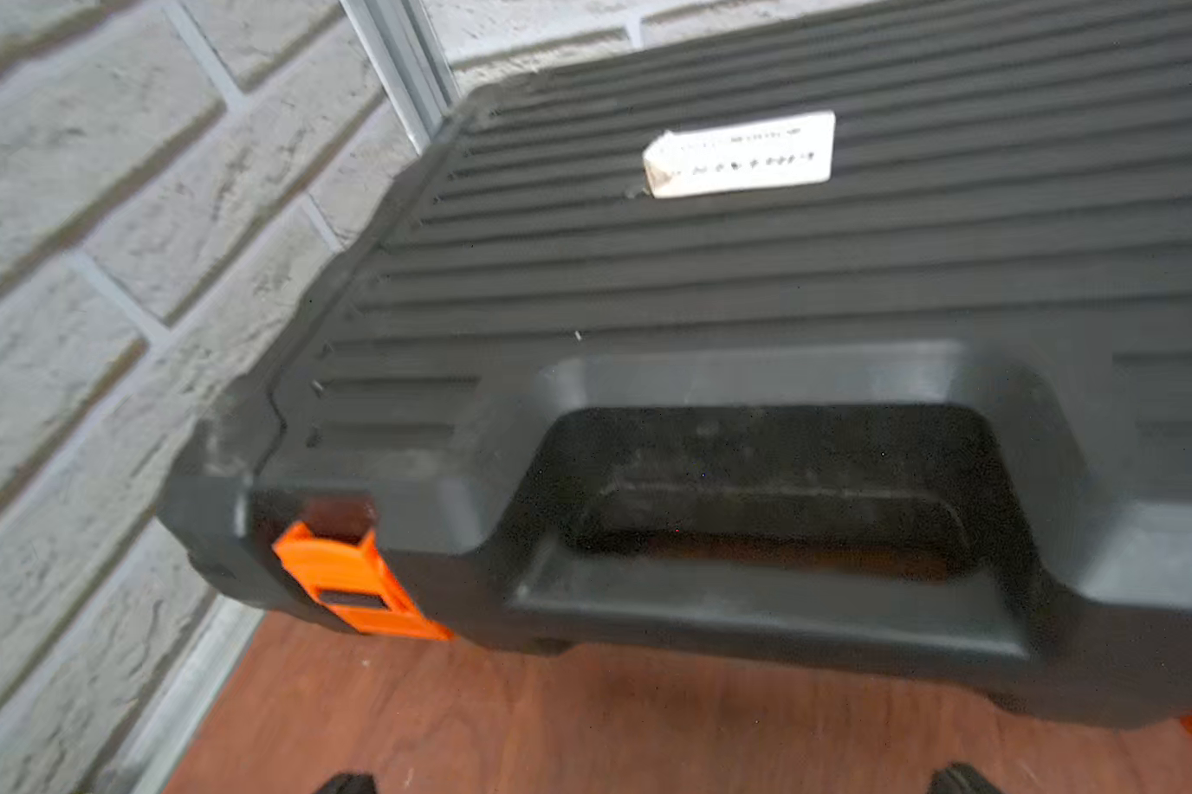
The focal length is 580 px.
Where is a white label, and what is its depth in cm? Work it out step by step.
Position in the image: (764, 154)
Edges: (644, 166), (833, 145)
Size in pixels = sqrt((833 - 644)**2 + (166 - 145)**2) = 190 px
Real size ~ 6.3 cm
Depth = focal length * real size / size in pixels = 580 * 6.3 / 190 = 19.2 cm
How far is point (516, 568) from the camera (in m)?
0.148
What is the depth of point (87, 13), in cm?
23.4
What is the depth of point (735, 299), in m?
0.156
